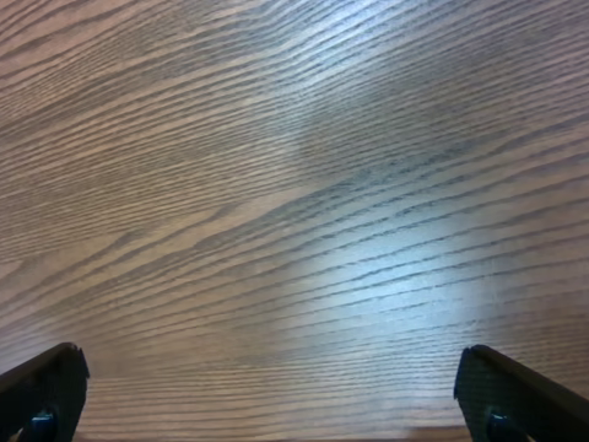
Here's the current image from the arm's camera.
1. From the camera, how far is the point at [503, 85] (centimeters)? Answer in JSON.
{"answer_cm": 17.8}
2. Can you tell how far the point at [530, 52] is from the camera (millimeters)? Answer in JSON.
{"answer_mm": 171}
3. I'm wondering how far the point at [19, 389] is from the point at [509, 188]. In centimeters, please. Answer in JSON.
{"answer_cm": 20.3}
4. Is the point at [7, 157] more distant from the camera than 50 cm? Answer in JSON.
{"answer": false}
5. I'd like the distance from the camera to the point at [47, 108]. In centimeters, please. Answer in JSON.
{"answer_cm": 23.2}
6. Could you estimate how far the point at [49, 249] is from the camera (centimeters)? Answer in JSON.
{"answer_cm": 28.1}
